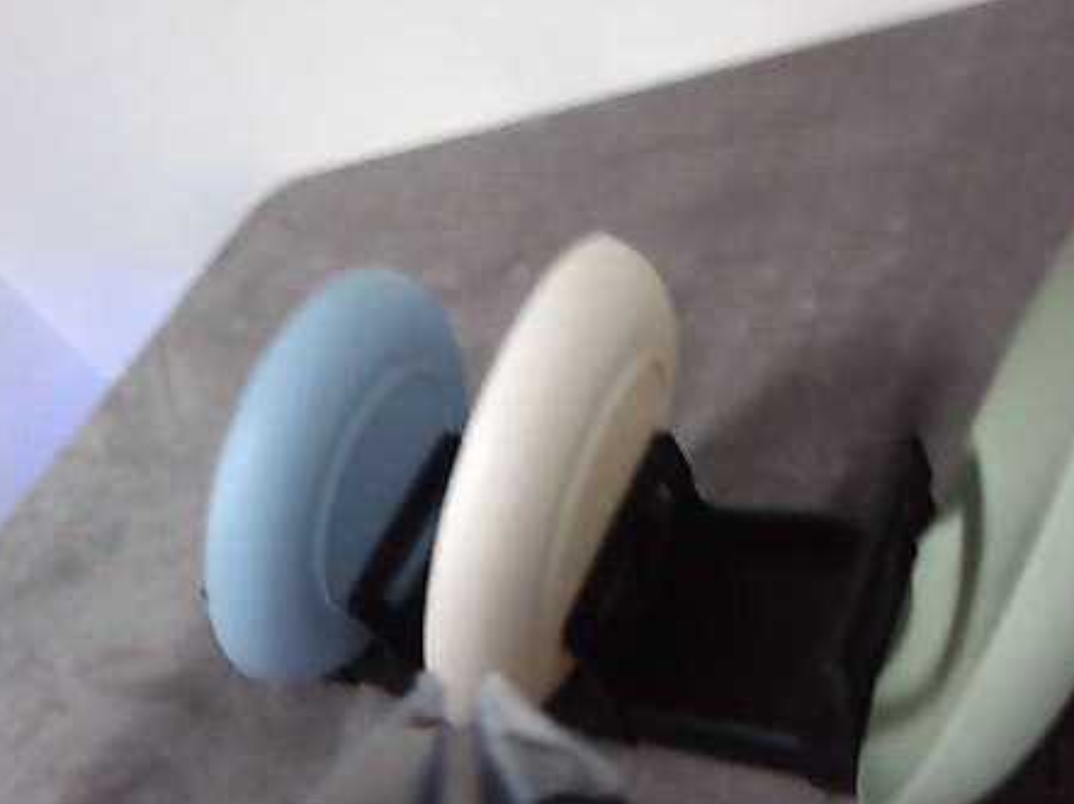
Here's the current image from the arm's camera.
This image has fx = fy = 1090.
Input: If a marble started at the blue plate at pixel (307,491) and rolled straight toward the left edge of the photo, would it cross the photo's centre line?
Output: No.
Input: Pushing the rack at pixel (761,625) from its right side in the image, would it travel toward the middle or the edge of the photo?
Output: The middle.
